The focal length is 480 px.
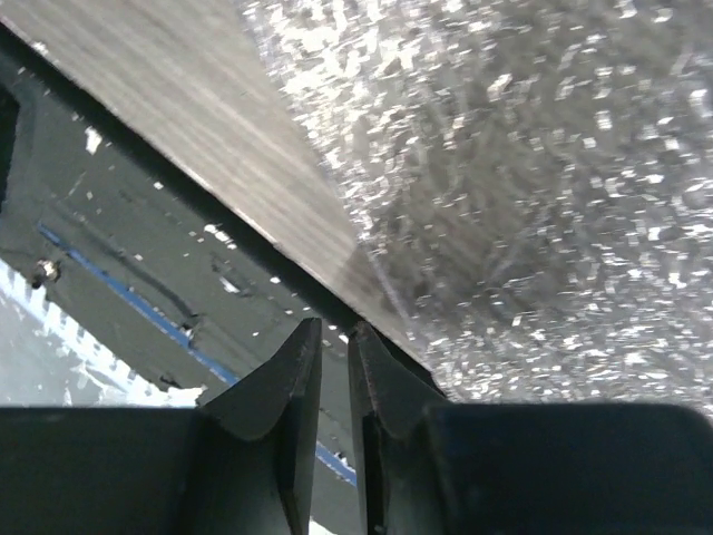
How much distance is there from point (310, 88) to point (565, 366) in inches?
4.12

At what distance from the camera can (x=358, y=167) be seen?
134mm

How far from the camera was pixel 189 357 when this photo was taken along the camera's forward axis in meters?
0.203

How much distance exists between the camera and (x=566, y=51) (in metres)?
0.103

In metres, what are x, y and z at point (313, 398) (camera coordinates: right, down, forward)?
(-0.011, 0.034, 0.126)

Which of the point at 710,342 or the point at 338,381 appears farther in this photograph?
the point at 338,381

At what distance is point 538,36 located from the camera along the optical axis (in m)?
0.103

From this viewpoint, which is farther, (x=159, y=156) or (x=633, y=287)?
(x=159, y=156)

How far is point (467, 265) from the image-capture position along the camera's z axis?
0.136 meters

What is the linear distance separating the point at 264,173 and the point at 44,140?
0.097 metres

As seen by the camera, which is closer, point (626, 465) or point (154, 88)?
point (626, 465)

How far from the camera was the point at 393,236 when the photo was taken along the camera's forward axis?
14.0cm

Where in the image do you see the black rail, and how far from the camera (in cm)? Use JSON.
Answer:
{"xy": [132, 256], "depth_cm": 18.9}

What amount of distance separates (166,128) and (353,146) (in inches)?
2.57

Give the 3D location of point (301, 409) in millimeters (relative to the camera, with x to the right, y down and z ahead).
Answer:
(-10, 26, 88)

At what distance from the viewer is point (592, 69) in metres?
0.103

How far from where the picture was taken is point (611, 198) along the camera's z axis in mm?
113

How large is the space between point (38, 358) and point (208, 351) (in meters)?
0.130
